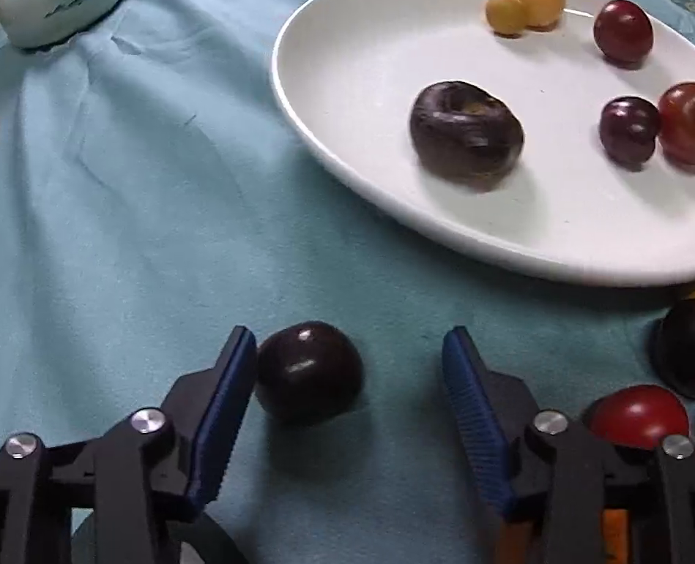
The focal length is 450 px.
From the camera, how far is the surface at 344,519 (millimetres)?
119 mm, roughly.
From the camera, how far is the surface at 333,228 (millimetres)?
171 mm, roughly.
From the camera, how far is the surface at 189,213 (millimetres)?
181 mm, roughly.
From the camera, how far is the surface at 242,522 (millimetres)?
118 mm, roughly.
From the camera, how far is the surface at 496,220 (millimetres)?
158 mm, roughly.
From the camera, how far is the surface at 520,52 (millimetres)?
225 mm, roughly.
